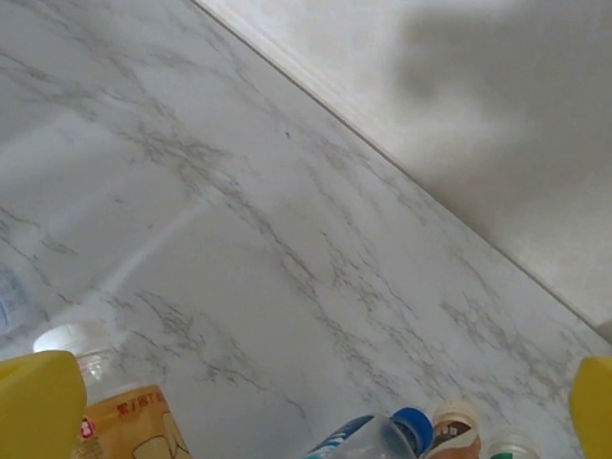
Operator: Could you estimate how far point (535, 30) is from the camera?
Robot: 0.465 m.
Operator: I'd like the distance from the camera to point (151, 32).
Robot: 0.432 m.
Operator: Under 0.66 m from the camera, point (362, 448)?
Robot: Yes.
Operator: Is the gap between the camera and point (437, 402) smaller than 0.3 m?
Robot: No.
Operator: point (61, 91) further from lens than point (193, 147)
Robot: No.
Operator: Point (137, 171) — depth?
Robot: 0.341 m.
Operator: How far off is point (61, 91) from point (137, 171)?
Robot: 0.074 m.
Operator: how far point (437, 402) from point (535, 30)
Robot: 0.364 m.
